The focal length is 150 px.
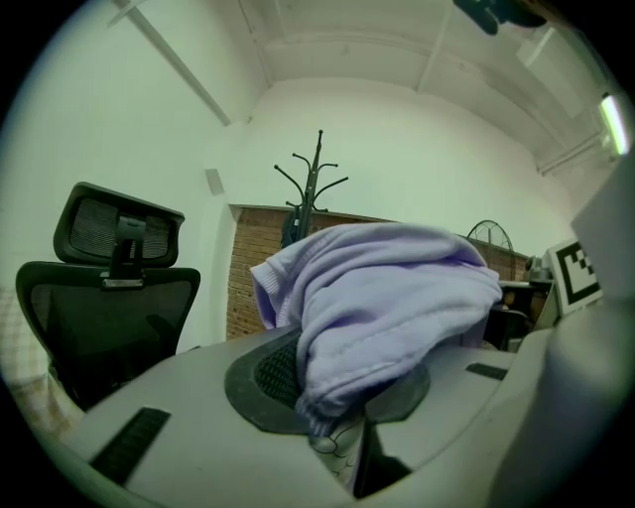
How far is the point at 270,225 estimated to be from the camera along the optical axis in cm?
120.7

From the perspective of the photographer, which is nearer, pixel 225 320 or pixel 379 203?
pixel 379 203

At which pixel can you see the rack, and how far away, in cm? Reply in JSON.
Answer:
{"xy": [313, 184], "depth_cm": 72.1}

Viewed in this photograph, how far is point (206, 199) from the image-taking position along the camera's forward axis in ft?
3.37

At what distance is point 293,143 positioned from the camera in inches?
42.34

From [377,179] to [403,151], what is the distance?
1.221 feet

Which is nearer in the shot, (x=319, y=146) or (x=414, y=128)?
(x=319, y=146)

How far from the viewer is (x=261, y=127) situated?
1131 millimetres

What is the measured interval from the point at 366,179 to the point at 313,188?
50.2 cm

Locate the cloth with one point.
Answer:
[378,308]

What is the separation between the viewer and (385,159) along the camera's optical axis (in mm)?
981

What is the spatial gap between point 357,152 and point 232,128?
114.3 cm

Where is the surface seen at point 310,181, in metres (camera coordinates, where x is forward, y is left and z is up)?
(0.720, 0.045, 0.367)

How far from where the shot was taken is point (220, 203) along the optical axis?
3.504 ft

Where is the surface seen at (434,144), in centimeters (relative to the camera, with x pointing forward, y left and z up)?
(93.7, -99.8, 94.3)

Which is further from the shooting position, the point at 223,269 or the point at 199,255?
the point at 223,269

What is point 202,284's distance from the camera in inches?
40.47

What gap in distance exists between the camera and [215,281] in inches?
43.28

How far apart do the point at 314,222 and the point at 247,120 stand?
130.2 centimetres
